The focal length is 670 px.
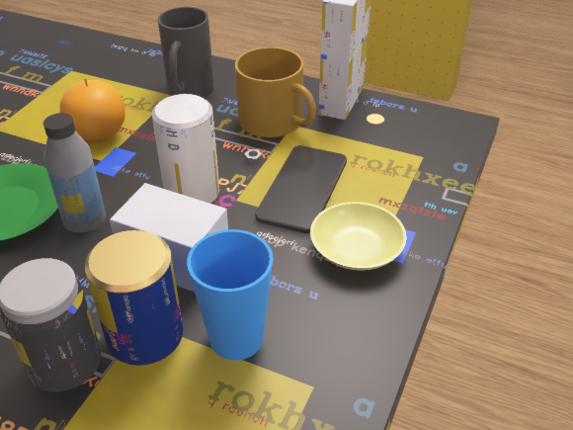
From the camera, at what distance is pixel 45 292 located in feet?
1.78

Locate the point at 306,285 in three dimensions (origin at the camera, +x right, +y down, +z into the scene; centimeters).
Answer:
(2.1, 7.3, 69.8)

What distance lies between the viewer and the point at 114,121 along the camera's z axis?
85.3 cm

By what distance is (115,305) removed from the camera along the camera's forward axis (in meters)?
0.56

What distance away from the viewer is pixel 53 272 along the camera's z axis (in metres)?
0.56

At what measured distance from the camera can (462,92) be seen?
2638mm

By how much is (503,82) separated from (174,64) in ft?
6.88

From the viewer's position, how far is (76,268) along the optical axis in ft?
2.35

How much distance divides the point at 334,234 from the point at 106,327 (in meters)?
0.27

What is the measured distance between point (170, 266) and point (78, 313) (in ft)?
0.28

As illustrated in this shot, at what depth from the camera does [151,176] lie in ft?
2.73

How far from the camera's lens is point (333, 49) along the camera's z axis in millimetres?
859

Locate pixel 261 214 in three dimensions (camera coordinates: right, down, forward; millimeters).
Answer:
(-29, -1, 767)

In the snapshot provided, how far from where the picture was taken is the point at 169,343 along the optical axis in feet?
2.03

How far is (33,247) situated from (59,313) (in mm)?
224

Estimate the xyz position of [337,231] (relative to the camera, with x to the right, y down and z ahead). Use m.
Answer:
(0.057, 0.019, 0.751)
